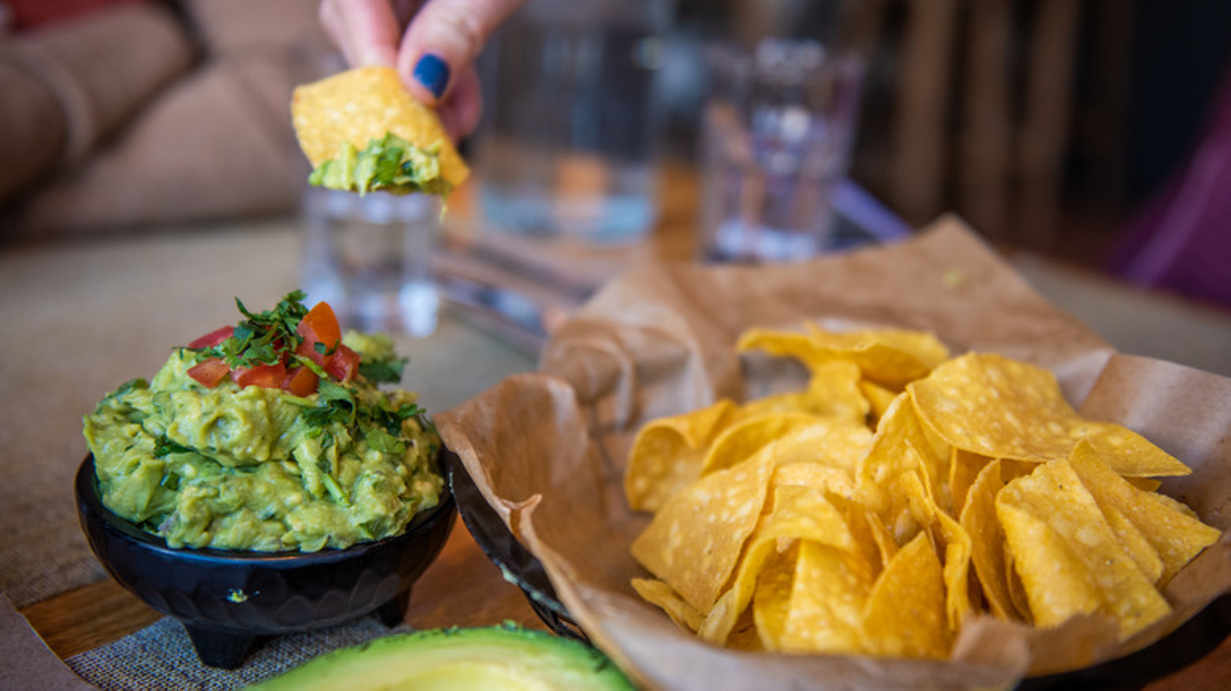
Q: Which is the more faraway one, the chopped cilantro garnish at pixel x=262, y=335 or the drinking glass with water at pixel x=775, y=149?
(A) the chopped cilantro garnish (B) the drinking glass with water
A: (B)
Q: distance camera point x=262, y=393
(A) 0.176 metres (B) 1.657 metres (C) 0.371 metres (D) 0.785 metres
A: (C)
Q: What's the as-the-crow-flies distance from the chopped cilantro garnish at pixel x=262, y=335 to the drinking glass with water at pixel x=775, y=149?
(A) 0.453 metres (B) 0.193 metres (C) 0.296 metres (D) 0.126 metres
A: (A)
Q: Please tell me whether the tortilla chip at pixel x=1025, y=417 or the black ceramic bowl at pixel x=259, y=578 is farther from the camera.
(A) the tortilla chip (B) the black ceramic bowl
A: (A)
